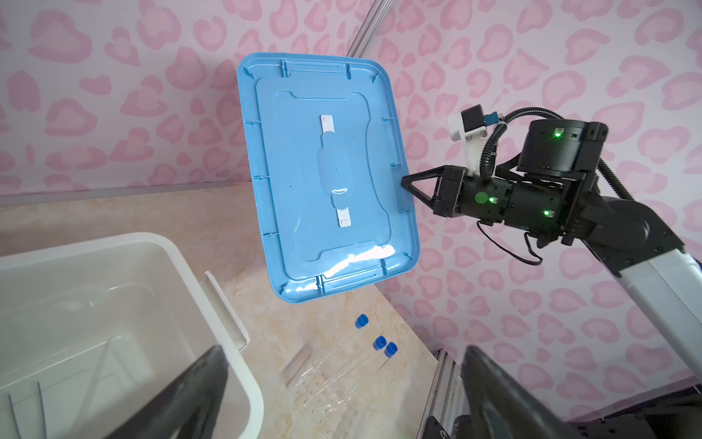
Would the white bin at pixel (x=110, y=317) be on the left or right hand side of a person facing the camera head-on?
right
Is the right half of the image free of the part of the white bin at pixel (x=110, y=317)?
yes
